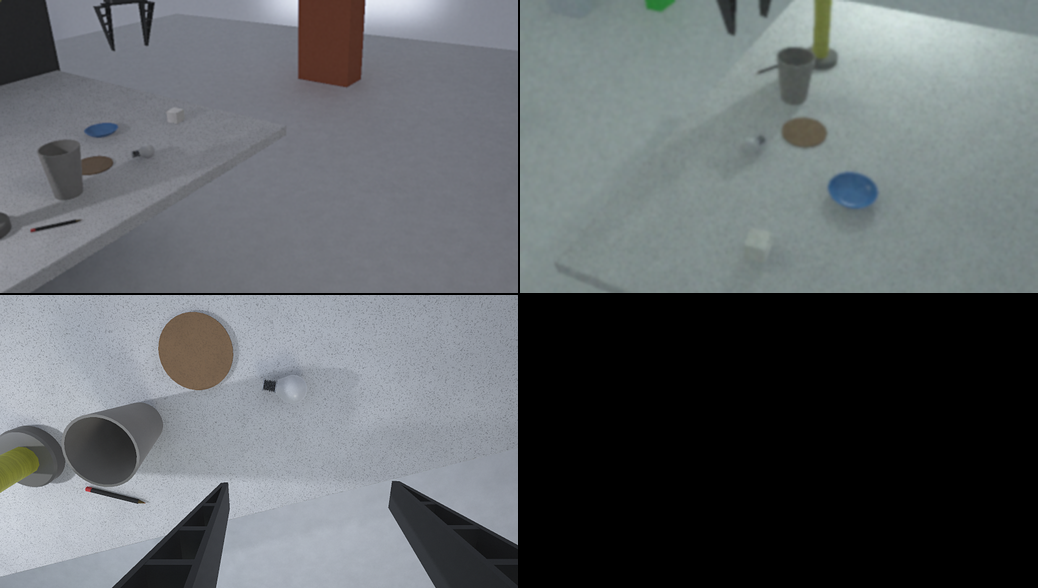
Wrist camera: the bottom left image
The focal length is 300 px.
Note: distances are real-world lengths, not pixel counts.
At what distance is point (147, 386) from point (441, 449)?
15.95 inches

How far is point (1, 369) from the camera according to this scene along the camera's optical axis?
1.305 feet

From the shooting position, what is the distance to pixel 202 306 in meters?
0.359

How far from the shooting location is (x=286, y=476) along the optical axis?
43.3 cm

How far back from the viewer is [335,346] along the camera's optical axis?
367mm

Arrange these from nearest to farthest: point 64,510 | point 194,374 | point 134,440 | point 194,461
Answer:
1. point 134,440
2. point 194,374
3. point 194,461
4. point 64,510

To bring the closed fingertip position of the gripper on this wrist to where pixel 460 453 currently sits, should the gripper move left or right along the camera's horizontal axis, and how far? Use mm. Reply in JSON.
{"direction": "right", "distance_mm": 252}

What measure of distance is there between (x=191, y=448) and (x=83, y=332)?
198mm

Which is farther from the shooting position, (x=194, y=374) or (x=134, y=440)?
(x=194, y=374)

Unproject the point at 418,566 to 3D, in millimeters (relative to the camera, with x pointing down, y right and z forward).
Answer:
(558, 713, 1333)

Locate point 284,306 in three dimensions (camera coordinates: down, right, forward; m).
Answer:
(-0.160, 0.030, 0.354)

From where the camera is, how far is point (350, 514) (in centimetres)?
125.6

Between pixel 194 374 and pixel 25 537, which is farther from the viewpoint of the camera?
pixel 25 537

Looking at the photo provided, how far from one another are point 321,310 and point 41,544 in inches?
22.34

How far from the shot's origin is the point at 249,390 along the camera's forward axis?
1.283ft

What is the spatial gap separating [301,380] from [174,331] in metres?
0.166

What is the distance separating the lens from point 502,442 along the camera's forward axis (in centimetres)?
39.9

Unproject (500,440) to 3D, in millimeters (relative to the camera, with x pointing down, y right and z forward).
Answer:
(-2, 321, 398)

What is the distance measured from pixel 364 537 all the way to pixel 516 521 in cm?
61.1

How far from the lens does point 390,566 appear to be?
4.398 feet

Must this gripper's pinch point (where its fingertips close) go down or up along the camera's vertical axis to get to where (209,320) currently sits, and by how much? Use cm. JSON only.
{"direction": "up", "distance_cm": 17.1}

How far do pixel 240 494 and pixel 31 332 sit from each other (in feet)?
1.137

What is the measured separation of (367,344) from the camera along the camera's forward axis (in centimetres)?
36.4

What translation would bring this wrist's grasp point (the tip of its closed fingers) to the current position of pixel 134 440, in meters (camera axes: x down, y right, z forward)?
(-0.026, -0.152, 0.172)

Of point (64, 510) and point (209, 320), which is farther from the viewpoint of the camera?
point (64, 510)

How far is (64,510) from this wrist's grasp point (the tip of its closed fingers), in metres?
0.479

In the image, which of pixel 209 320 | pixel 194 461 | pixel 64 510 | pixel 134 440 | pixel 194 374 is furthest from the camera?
pixel 64 510
